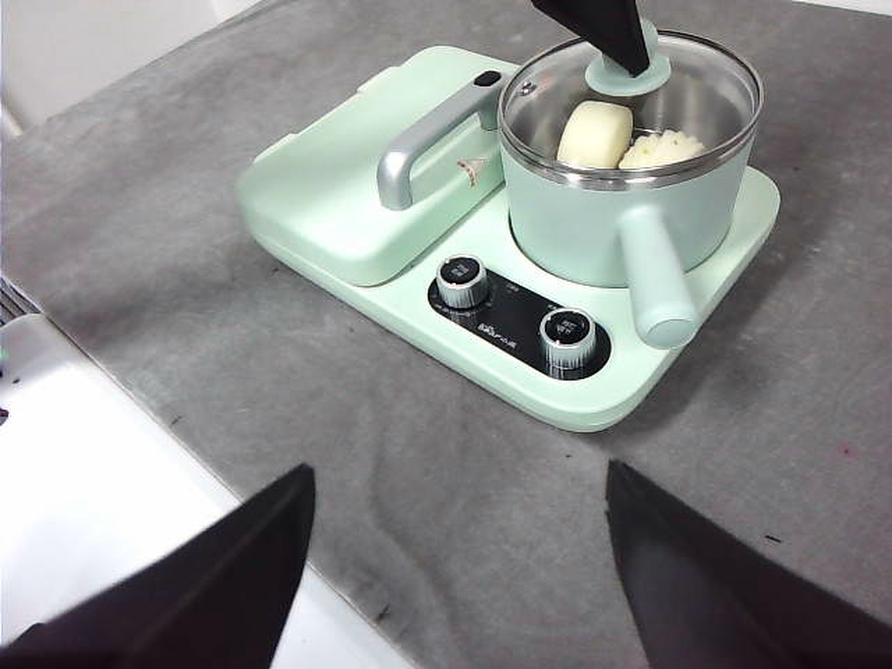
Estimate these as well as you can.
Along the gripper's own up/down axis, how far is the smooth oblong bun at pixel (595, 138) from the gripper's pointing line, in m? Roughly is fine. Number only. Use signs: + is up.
+0.04
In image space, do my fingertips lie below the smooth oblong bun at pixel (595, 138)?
yes
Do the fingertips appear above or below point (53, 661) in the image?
above
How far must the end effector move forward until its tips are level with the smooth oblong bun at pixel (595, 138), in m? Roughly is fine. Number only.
0.31
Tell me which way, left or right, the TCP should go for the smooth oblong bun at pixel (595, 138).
right
